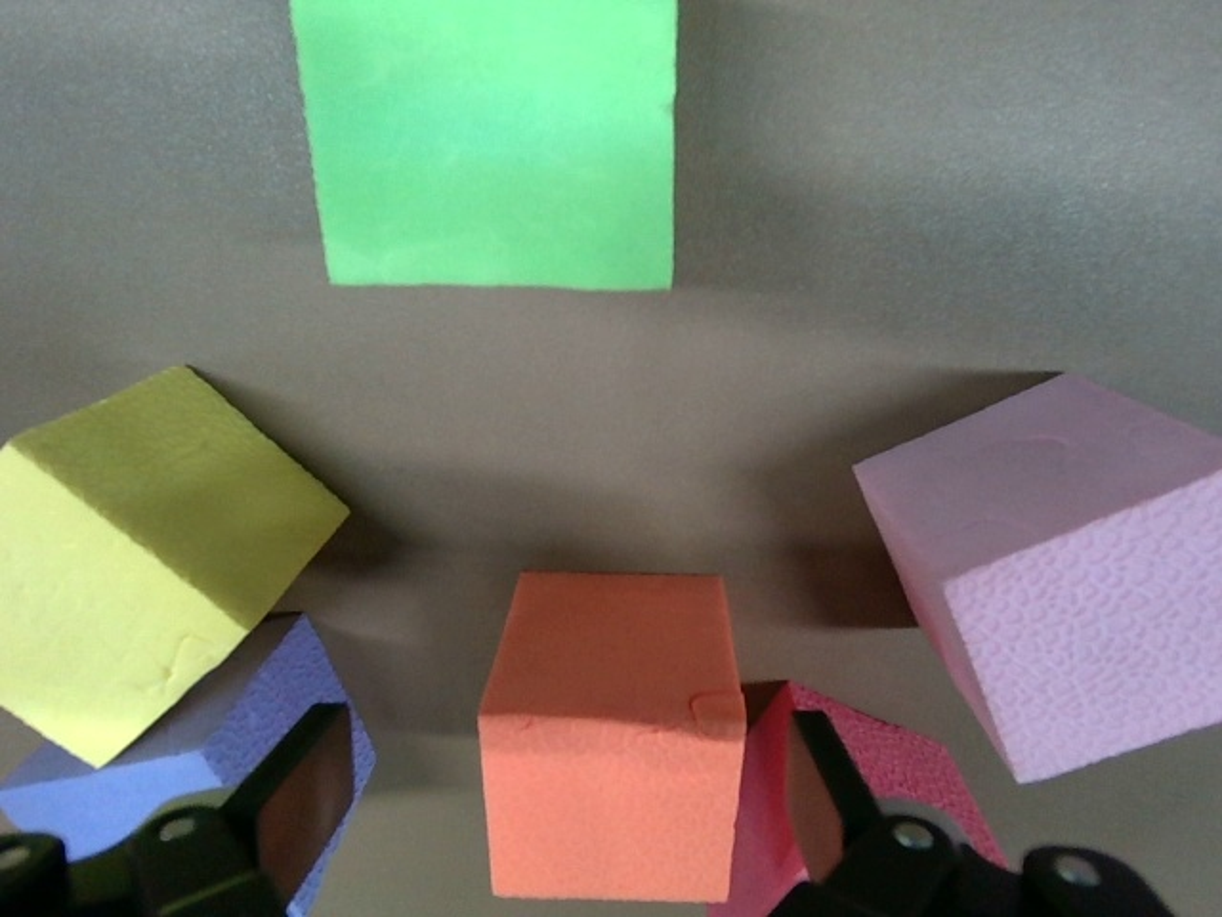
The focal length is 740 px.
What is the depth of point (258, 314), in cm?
19.1
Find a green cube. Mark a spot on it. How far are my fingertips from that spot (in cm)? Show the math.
Where the fingertips would meet: pixel (570, 746), depth ≈ 16.4 cm
Green cube: pixel (497, 134), depth ≈ 11.9 cm
Ahead = object depth - fingertip depth = 11.9 - 16.4 = -4.5 cm
Right of the fingertips ≈ -0.9 cm
Down from the fingertips ≈ -11.6 cm
Total distance = √(ahead² + right² + down²) = √((-4.5)² + (-0.9)² + (-11.6)²) = 12.5 cm
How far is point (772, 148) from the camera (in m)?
0.173
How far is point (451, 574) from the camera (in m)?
0.221
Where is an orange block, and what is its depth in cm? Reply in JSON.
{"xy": [611, 734], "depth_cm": 16.2}
